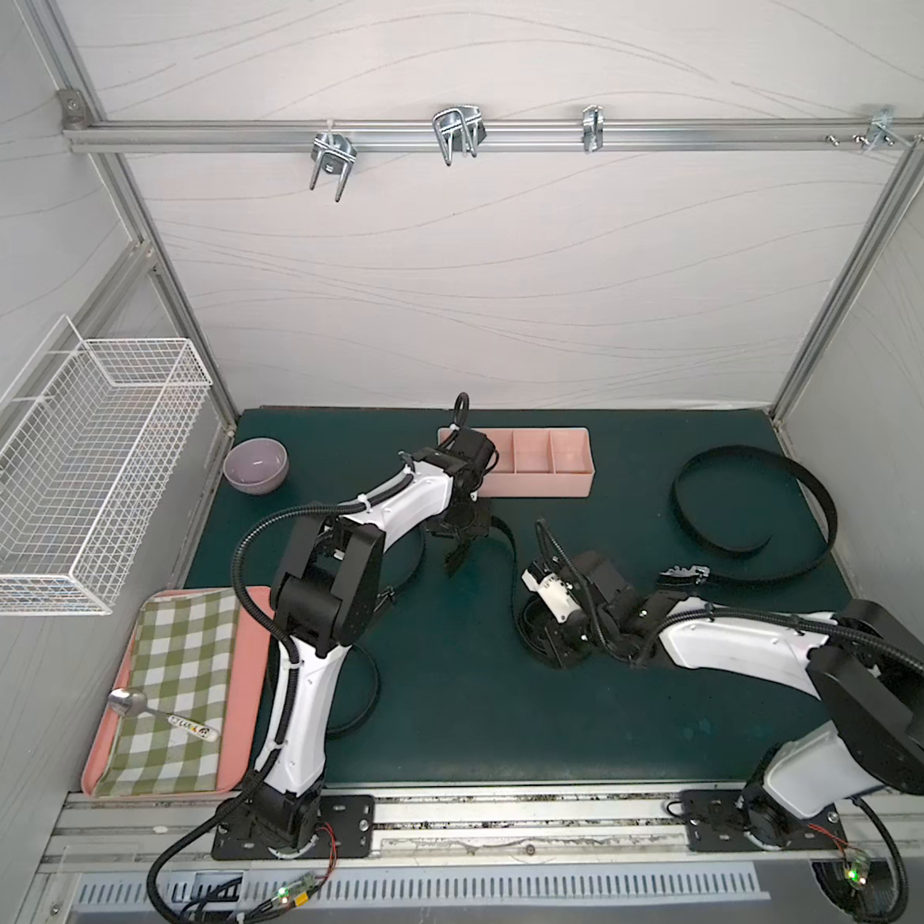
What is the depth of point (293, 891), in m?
0.700
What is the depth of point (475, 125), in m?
0.771
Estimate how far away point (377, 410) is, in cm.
124.4
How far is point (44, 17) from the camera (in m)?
0.713
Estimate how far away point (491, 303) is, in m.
1.072
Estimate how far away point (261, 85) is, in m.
0.791
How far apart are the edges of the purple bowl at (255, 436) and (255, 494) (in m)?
0.114
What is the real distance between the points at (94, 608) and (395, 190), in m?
0.699
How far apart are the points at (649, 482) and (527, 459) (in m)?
0.245
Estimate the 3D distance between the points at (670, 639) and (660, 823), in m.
0.322
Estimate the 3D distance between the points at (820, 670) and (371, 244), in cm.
87.1
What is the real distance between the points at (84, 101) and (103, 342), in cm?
32.5
